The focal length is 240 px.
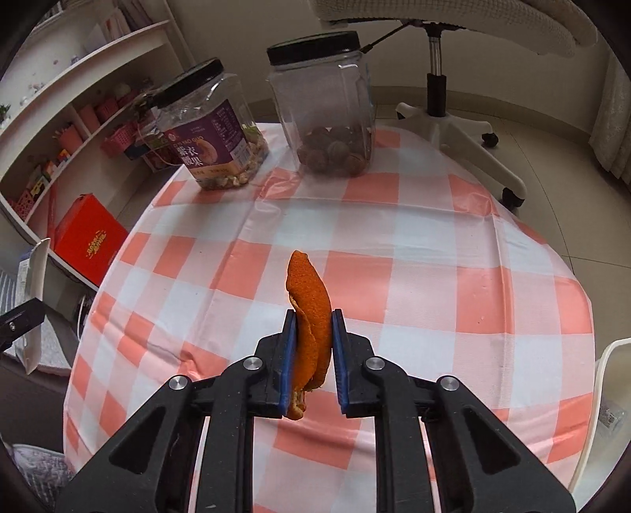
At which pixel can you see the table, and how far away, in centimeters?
(414,276), 18.3 centimeters

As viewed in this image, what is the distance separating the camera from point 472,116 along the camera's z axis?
2.490 ft

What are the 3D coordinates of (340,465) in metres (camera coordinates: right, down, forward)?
(0.016, 0.139, 0.118)

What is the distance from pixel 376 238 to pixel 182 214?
0.27 m

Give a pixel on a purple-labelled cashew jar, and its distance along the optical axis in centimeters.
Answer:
(213, 126), 22.2 centimeters

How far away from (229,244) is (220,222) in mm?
43

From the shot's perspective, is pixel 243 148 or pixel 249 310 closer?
pixel 249 310

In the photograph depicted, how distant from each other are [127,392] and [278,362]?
24.2 centimetres

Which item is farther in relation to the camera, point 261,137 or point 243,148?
point 261,137

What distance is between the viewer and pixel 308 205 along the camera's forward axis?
24.9 cm

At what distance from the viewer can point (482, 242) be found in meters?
0.18

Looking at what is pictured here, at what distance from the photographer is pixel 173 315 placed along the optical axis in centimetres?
21.5

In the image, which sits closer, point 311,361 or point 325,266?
point 311,361

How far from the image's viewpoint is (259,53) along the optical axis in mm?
789

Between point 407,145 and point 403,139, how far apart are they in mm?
18

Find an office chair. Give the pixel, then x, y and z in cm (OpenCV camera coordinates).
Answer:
(436, 97), at (29.7, -39.3, 44.7)

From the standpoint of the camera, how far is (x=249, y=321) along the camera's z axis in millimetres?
195

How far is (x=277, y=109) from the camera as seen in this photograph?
0.22 metres

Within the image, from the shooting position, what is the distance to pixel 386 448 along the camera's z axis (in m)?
0.04

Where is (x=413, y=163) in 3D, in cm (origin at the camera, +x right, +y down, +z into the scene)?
(11.5, -11.2, 25.6)
